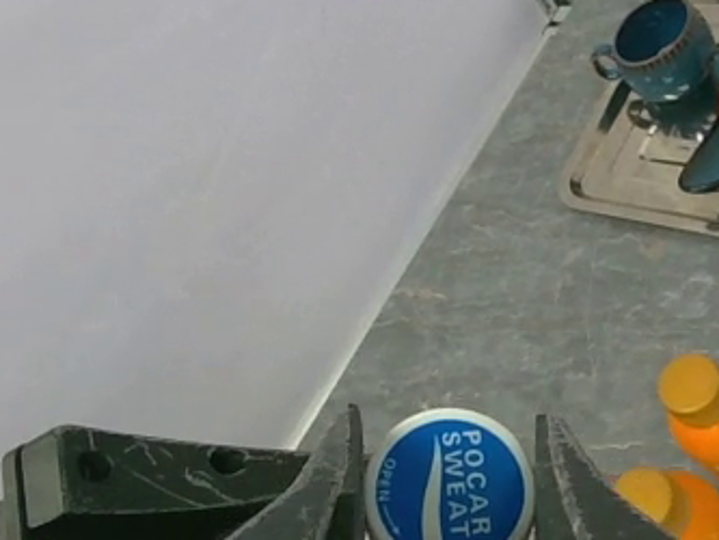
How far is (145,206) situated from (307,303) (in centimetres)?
20.4

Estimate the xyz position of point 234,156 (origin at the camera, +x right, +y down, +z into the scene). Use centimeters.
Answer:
(-11.5, -10.6, 82.7)

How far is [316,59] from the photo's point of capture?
2.791ft

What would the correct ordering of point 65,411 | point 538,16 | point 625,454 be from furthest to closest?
point 538,16, point 65,411, point 625,454

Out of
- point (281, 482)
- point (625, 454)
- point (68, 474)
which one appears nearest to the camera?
point (68, 474)

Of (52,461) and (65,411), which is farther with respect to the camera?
(65,411)

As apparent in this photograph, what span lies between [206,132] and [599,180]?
0.364 m

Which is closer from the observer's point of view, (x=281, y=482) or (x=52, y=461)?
(x=52, y=461)

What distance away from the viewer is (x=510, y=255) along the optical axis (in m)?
0.793

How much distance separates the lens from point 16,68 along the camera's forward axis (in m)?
0.709

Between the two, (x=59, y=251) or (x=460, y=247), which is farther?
(x=460, y=247)

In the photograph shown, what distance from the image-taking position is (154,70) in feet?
2.522

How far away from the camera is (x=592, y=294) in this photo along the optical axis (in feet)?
2.307

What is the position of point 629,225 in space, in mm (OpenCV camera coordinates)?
(235, -39, 714)

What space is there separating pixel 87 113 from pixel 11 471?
595mm

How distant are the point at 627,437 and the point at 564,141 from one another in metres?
0.325

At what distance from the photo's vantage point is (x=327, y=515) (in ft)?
0.324

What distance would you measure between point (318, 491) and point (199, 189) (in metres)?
0.729

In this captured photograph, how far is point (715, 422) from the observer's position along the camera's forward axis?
18.57 inches

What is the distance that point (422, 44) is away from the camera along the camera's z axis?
2.999 ft

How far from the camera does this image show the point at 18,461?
197mm

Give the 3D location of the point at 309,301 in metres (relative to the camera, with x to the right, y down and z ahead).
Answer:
(-0.050, 0.034, 0.911)
